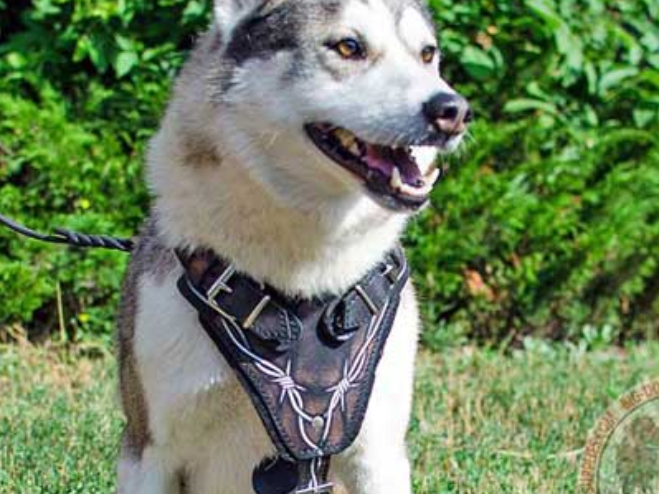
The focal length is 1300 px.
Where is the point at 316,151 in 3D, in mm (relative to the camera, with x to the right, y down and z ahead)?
(-26, -189, 2572)

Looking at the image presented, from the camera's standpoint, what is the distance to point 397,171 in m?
2.58

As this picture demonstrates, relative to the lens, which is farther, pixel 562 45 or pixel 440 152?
pixel 562 45

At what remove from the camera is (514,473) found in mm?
4145

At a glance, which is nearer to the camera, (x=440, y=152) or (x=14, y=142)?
(x=440, y=152)

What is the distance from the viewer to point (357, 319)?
2698mm

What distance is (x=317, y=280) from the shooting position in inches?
106

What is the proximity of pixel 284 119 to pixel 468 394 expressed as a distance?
268 cm

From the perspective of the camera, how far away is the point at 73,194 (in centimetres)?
572

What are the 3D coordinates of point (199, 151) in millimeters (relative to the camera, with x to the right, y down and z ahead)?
(-270, -198, 2692)

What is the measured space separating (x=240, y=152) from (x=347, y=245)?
0.30m

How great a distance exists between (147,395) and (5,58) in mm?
3511

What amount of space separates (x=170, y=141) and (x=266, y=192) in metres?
0.28

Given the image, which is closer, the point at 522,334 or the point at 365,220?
the point at 365,220

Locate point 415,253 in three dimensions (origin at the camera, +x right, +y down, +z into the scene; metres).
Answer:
(0.40, 0.03, 6.09)

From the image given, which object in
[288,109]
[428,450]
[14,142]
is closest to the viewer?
[288,109]

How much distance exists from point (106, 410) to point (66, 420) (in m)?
0.19

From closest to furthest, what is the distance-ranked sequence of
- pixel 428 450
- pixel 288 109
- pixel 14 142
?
pixel 288 109 → pixel 428 450 → pixel 14 142

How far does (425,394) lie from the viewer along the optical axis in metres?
5.06

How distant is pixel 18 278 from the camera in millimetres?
5354

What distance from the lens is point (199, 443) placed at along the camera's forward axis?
268 centimetres

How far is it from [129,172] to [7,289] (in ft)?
2.66

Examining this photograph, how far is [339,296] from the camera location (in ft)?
8.91
